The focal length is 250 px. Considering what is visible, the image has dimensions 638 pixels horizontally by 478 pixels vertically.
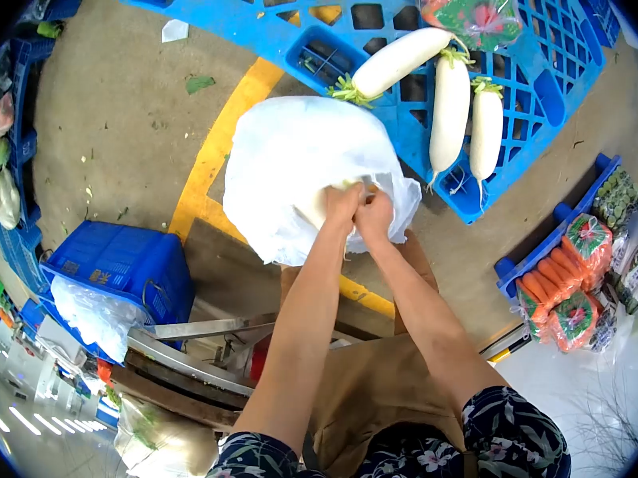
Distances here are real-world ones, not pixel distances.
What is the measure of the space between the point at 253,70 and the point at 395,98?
1.179ft

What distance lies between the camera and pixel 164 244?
2.496 ft

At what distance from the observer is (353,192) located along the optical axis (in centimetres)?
43.0

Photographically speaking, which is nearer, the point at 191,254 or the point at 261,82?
the point at 261,82

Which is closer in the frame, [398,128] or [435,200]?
[398,128]

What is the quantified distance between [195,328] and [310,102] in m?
0.633

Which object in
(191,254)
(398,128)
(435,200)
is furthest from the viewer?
(191,254)

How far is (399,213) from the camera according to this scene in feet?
1.511

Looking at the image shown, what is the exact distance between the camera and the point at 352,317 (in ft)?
3.860

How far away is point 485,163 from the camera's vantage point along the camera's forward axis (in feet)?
1.505

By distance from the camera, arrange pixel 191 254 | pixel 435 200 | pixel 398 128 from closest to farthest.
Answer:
pixel 398 128 < pixel 435 200 < pixel 191 254

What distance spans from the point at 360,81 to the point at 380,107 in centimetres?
9.5

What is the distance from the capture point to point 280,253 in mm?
547

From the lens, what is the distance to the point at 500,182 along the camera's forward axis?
54.2cm

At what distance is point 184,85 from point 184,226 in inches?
19.83

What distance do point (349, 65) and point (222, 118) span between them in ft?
1.191

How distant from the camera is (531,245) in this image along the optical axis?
0.935 metres

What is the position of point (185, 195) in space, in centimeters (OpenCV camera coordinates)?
(-45.0, -14.7, 73.4)

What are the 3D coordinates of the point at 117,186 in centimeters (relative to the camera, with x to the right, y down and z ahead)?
(-75.9, -19.9, 67.5)

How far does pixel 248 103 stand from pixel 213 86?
0.117 meters

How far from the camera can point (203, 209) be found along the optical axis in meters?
0.772

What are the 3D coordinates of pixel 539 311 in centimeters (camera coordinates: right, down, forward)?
(91.7, 30.0, 67.5)
